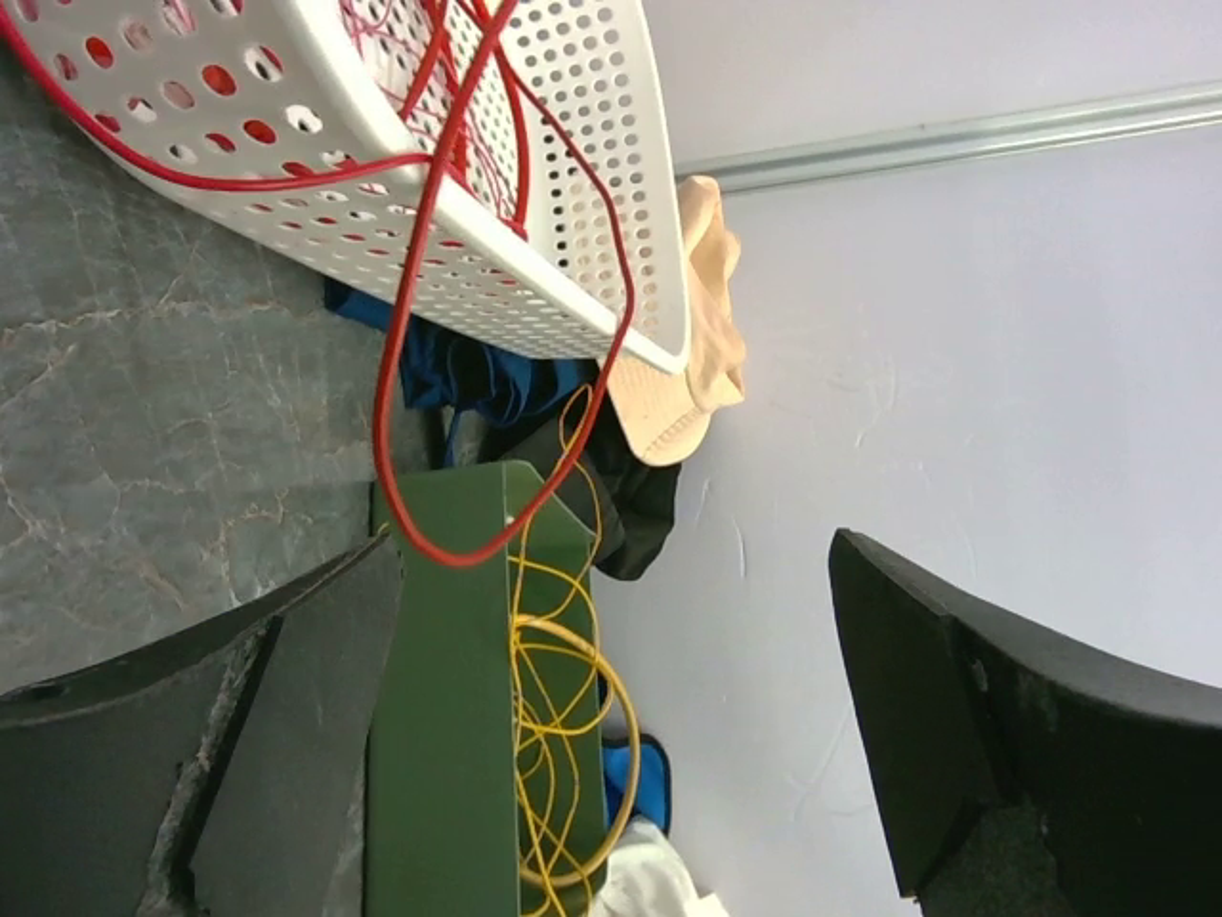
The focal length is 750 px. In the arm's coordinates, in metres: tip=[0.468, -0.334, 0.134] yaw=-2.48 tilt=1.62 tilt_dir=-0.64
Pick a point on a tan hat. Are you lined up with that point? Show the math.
Tan hat: pixel (663, 409)
Where the gripper would land, going straight down: (68, 630)
Gap right in the image ≈ 0.170 m
Gap up in the image ≈ 0.337 m
Image right, in the arm's axes = (cos(yaw), sin(yaw)) = (cos(-2.48), sin(-2.48)) = (-0.789, -0.614)
Image up, in the arm's axes = (-sin(yaw), cos(yaw)) = (0.614, -0.789)
Move = gap right × image right + gap up × image up = 0.170 × (-0.789, -0.614) + 0.337 × (0.614, -0.789) = (0.073, -0.370) m
Goal = tip + move = (0.468, -0.334) + (0.073, -0.370) = (0.541, -0.704) m
Length of the move = √(0.073² + (-0.370)²) = 0.377 m
Lined up (within 0.02 m)? 0.377 ≥ 0.02, so no
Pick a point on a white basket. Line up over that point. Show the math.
White basket: pixel (218, 86)
Where the gripper would land, going straight down: (68, 630)
Gap right in the image ≈ -0.091 m (measured in the arm's xy plane; from this camera angle, the point appears right of the landing spot)
Gap up in the image ≈ 0.052 m
Image right, in the arm's axes = (cos(yaw), sin(yaw)) = (cos(-2.48), sin(-2.48)) = (-0.789, -0.614)
Image up, in the arm's axes = (-sin(yaw), cos(yaw)) = (0.614, -0.789)
Move = gap right × image right + gap up × image up = -0.091 × (-0.789, -0.614) + 0.052 × (0.614, -0.789) = (0.104, 0.015) m
Goal = tip + move = (0.468, -0.334) + (0.104, 0.015) = (0.572, -0.319) m
Length of the move = √(0.104² + 0.015²) = 0.105 m
Lined up already (within 0.02 m)? 0.105 ≥ 0.02, so no
